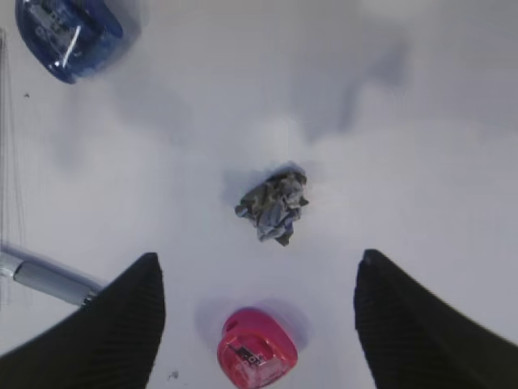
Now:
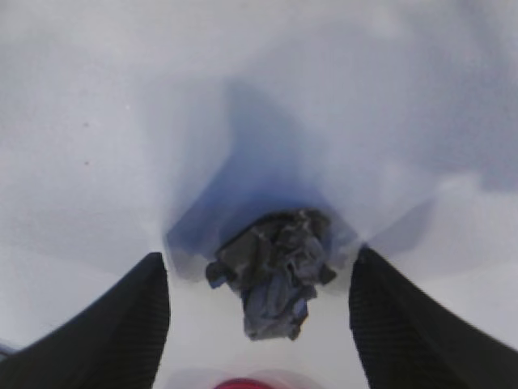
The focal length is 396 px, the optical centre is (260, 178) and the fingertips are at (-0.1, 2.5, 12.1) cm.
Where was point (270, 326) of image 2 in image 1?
[272, 230]
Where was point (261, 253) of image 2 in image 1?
[268, 191]
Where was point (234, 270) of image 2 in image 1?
[253, 200]
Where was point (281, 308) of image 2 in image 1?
[278, 222]
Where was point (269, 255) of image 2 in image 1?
[272, 193]
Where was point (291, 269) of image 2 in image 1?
[284, 200]
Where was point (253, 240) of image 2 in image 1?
[263, 186]
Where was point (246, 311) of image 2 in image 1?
[258, 225]
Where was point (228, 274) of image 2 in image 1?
[249, 206]
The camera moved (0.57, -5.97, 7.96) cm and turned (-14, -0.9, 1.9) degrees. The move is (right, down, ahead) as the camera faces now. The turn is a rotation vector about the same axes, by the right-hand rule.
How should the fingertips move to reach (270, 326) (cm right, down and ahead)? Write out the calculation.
Same point in image 1: (272, 230)
Lens distortion: small
Corrected for the turn = (272, 230) rotated by (14, 0.9, -1.9) degrees = (278, 132)
Shift in y = 132 - 326 = -194 px
Pixels from centre = 132 - 178 = -46 px
Depth = (focal length * move down - pixels from centre * move ahead) / shift = (396 * (-5.97) - (-46) * 7.96) / (-194) = (-2364.12 - (-366.16)) / (-194) = -1997.96 / (-194) = 10.3 cm
Right of the camera = (x - centre x) * depth / focal length = (270 - 260) * 10.3 / 396 = 0.3 cm
Down from the camera = (y - centre y) * depth / focal length = (326 - 178) * 10.3 / 396 = 3.8 cm
Offset = (right, down, depth) - fingertips = (0.3, 3.8, 10.3) - (-0.1, 2.5, 12.1) = (0.4, 1.3, -1.8) cm
Would the fingertips close on that exact spot? yes
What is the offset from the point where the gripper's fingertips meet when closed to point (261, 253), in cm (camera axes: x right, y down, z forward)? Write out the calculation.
Same point in image 1: (268, 191)
Lens distortion: small
Corrected for the turn = (268, 191) rotated by (14, 0.9, -1.9) degrees = (273, 93)
Shift in y = 93 - 253 = -160 px
Pixels from centre = 93 - 178 = -85 px
Depth = (focal length * move down - pixels from centre * move ahead) / shift = (396 * (-5.97) - (-85) * 7.96) / (-160) = (-2364.12 - (-676.6)) / (-160) = -1687.52 / (-160) = 10.5 cm
Right of the camera = (x - centre x) * depth / focal length = (261 - 260) * 10.5 / 396 = 0.0 cm
Down from the camera = (y - centre y) * depth / focal length = (253 - 178) * 10.5 / 396 = 2.0 cm
Offset = (right, down, depth) - fingertips = (0.0, 2.0, 10.5) - (-0.1, 2.5, 12.1) = (0.1, -0.5, -1.6) cm
Would the fingertips close on that exact spot? maybe
